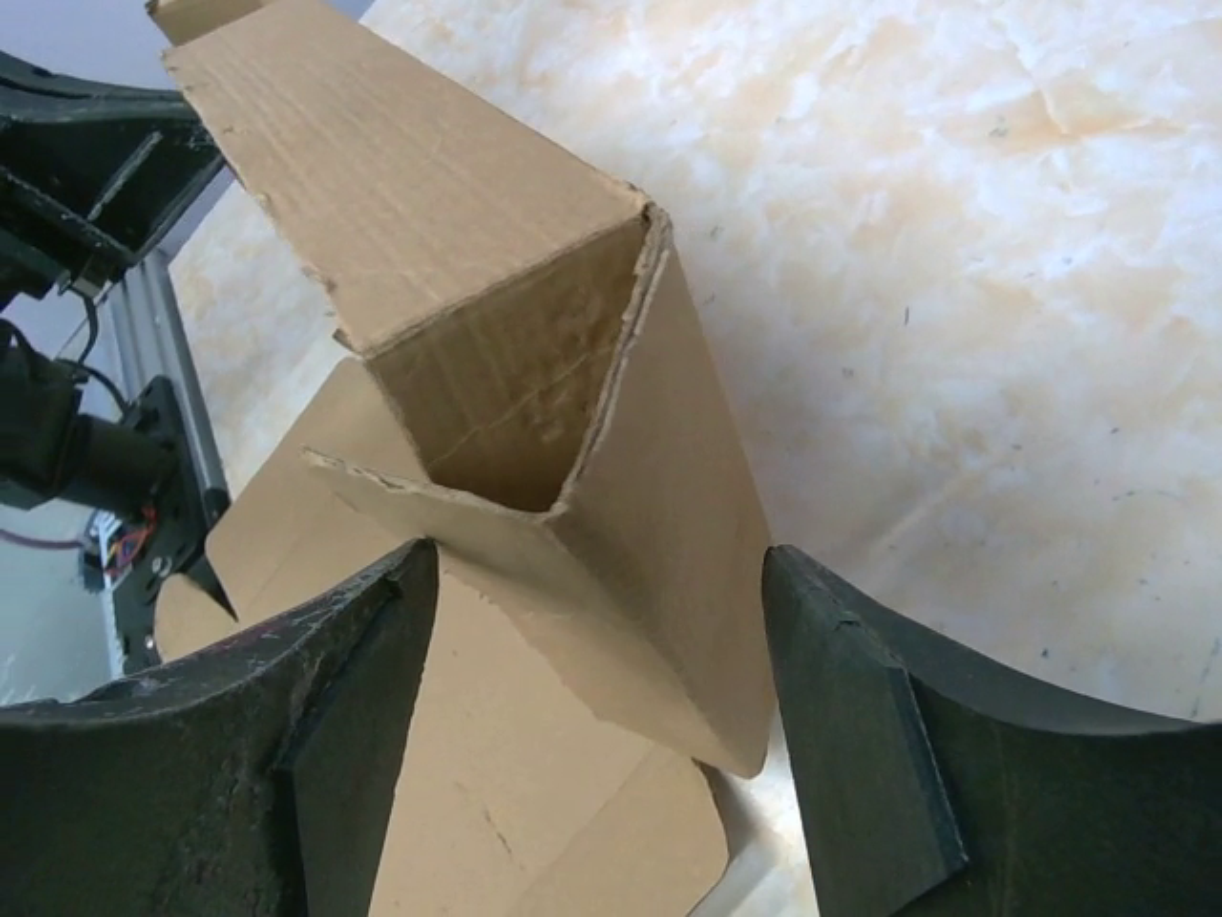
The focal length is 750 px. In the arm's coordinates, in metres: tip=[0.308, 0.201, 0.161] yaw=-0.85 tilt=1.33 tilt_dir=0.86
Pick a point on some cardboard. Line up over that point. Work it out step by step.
Cardboard: pixel (503, 281)
Where the gripper would land: (592, 566)
Error right in the image ≈ 0.008 m (measured in the arm's xy plane; from this camera angle, the point appears left of the landing spot)
Error up in the image ≈ 0.038 m
Image right, in the arm's axes = (cos(yaw), sin(yaw)) = (cos(-0.85), sin(-0.85)) = (0.660, -0.751)
Image up, in the arm's axes = (-sin(yaw), cos(yaw)) = (0.751, 0.660)
Move = error right × image right + error up × image up = 0.008 × (0.660, -0.751) + 0.038 × (0.751, 0.660) = (0.034, 0.019) m
Target = tip + move = (0.308, 0.201) + (0.034, 0.019) = (0.342, 0.220) m
Distance to move = √(0.034² + 0.019²) = 0.039 m
Already lined up (within 0.02 m)? 0.039 ≥ 0.02, so no
